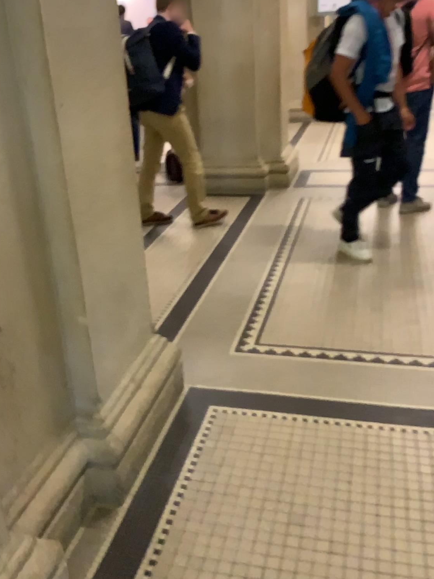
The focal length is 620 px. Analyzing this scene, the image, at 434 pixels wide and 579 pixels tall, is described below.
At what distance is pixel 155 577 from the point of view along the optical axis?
180 cm

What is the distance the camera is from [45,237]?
1.83 meters

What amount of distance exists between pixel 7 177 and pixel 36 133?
0.53 ft

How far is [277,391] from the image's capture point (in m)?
2.64

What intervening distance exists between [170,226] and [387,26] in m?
2.08

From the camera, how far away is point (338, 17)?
3491 mm

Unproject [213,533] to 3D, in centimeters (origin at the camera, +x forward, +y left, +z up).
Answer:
(193, 1, -74)

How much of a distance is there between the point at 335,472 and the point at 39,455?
3.23 ft

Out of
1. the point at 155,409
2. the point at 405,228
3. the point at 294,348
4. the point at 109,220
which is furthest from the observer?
the point at 405,228

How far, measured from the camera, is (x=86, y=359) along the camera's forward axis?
201cm

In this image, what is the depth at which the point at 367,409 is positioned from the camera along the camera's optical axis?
8.21 ft

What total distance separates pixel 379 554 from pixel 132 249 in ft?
4.19

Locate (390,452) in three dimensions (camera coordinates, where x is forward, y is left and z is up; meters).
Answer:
(2.25, -0.62, -0.58)

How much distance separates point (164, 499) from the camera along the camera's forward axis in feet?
6.85

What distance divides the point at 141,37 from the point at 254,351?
8.03 ft

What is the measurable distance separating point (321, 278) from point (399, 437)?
1.52 metres

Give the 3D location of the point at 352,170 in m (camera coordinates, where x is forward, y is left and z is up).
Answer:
(3.84, -0.84, 0.73)

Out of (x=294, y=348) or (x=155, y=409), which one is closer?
(x=155, y=409)

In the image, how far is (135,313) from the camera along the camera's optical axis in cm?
235

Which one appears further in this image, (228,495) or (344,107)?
(344,107)

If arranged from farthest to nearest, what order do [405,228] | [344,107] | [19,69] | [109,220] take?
[405,228] → [344,107] → [109,220] → [19,69]

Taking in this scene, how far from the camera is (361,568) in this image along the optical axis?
1.80m

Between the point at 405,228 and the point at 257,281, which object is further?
the point at 405,228
